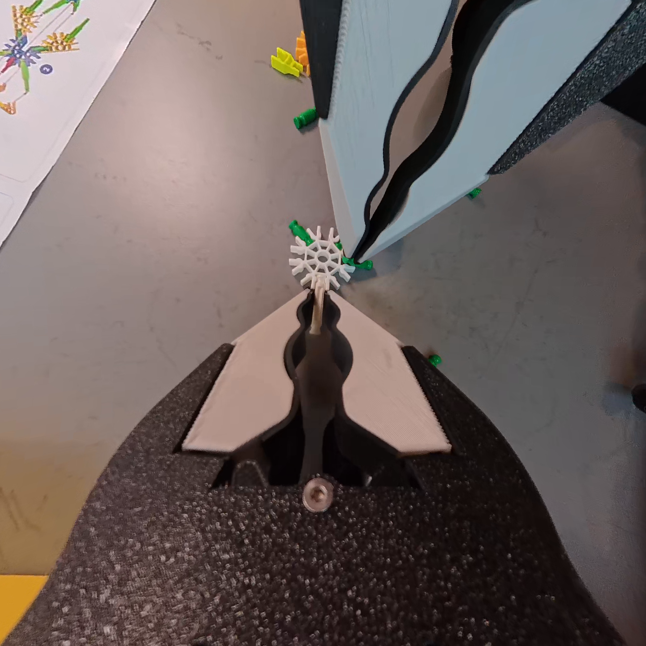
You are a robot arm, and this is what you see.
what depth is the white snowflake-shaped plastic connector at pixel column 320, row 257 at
6.2 in.

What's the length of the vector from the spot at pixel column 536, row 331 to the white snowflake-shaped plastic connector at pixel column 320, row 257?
~5.4 in

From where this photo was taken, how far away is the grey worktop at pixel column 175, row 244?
The camera is 6.0 in from the grey worktop at pixel column 175, row 244.

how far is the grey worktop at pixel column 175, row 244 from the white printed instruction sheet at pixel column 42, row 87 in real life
Straight line: 4.9 in.

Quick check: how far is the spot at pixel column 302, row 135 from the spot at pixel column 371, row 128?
4.3 in or so.

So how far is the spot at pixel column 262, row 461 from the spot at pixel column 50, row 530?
That's roughly 5.4 in.

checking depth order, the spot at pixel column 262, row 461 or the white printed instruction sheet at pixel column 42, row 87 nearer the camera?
It's the spot at pixel column 262, row 461.

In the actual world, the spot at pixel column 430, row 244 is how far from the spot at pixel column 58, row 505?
About 9.3 in apart.

